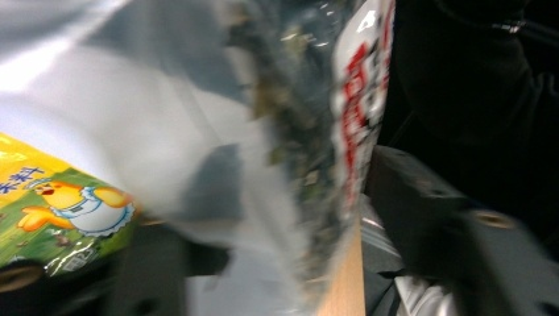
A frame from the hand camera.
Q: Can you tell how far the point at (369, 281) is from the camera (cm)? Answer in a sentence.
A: The camera sees the point at (369, 281) at a depth of 33.9 cm.
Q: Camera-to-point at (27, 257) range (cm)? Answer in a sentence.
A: The point at (27, 257) appears at a camera distance of 16.2 cm.
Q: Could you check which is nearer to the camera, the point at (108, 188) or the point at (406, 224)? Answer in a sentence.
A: Comparing how far the point at (108, 188) and the point at (406, 224) are from the camera, the nearer is the point at (406, 224).
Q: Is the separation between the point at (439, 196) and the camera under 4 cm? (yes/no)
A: no
